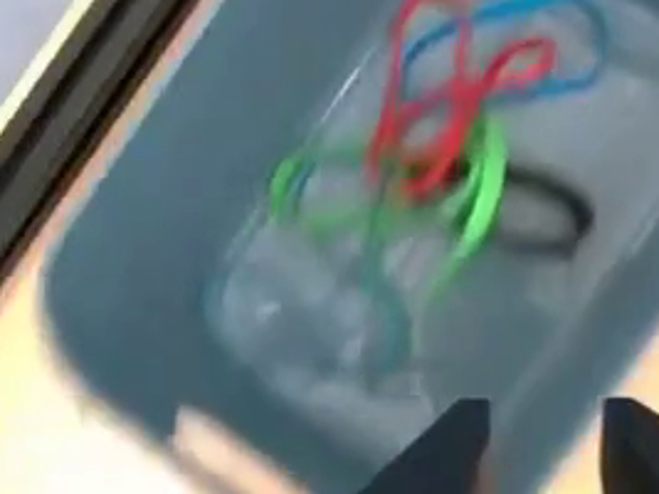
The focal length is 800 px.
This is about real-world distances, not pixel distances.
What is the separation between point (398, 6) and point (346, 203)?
0.07m

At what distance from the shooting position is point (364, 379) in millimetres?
269

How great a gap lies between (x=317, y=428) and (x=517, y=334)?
0.07m

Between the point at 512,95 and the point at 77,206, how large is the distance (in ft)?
0.47

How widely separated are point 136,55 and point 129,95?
0.046ft

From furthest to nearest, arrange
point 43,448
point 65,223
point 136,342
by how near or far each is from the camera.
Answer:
point 43,448
point 136,342
point 65,223

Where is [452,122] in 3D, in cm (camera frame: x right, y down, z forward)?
(4.2, -4.1, 26.7)

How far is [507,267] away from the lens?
26.3 cm

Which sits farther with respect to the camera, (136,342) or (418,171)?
(418,171)

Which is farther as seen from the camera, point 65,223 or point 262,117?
point 262,117

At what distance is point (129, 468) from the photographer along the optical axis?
0.937 feet

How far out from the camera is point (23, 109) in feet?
0.96

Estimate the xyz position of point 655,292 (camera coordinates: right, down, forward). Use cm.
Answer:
(9.9, 1.4, 23.1)

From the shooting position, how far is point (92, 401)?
20.9 centimetres

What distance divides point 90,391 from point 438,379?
4.36 inches

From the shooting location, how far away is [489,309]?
0.862 ft

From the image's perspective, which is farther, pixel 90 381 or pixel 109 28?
pixel 109 28

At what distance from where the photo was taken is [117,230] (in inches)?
8.72

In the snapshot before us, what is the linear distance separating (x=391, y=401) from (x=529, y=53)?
0.414 ft

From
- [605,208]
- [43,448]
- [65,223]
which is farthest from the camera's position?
[43,448]

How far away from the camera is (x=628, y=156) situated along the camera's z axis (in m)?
0.26

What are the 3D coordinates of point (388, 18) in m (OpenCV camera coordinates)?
(0.021, -0.076, 0.273)

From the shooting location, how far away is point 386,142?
0.27 metres
